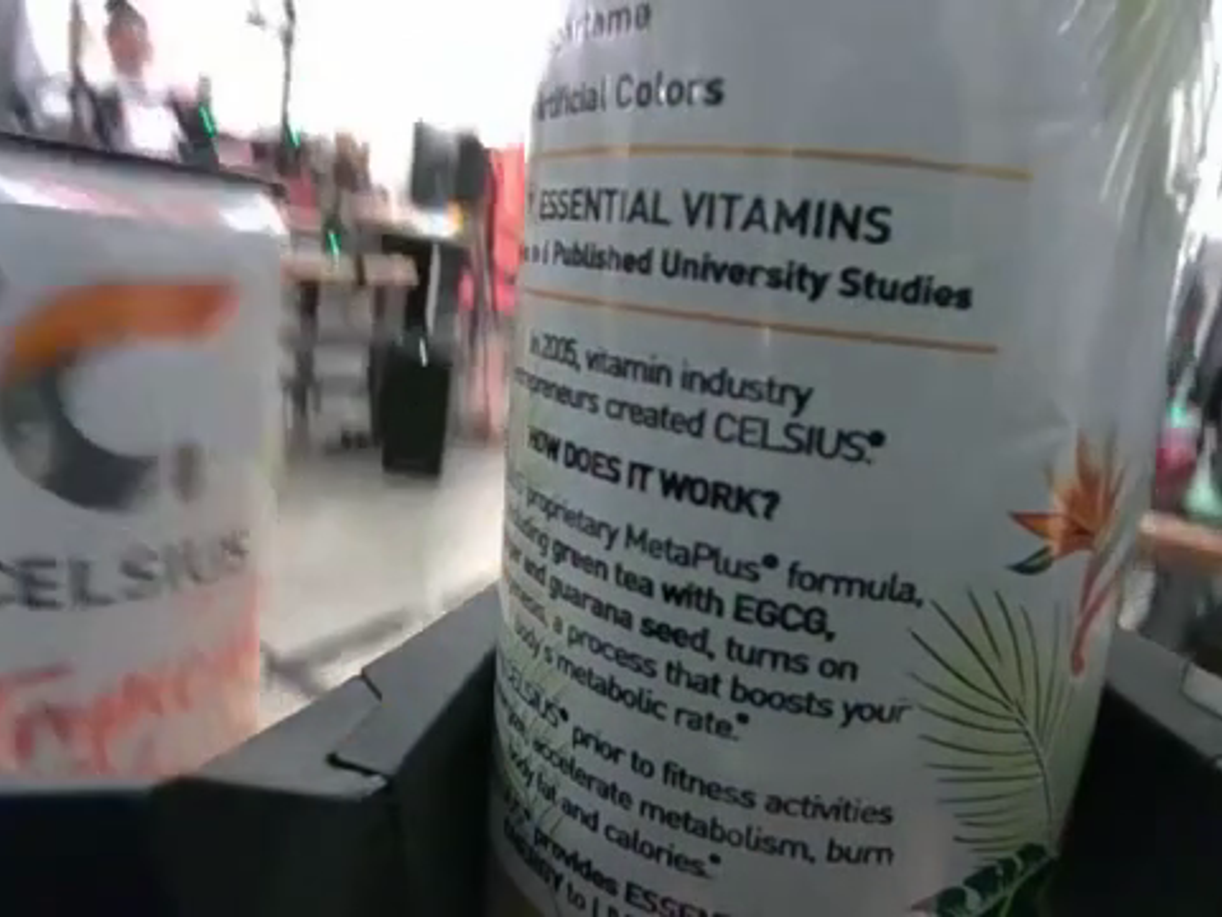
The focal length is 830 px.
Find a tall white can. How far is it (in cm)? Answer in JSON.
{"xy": [856, 199], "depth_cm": 5.3}
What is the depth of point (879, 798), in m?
0.06
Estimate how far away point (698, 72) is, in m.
0.06
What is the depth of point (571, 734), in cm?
6.5
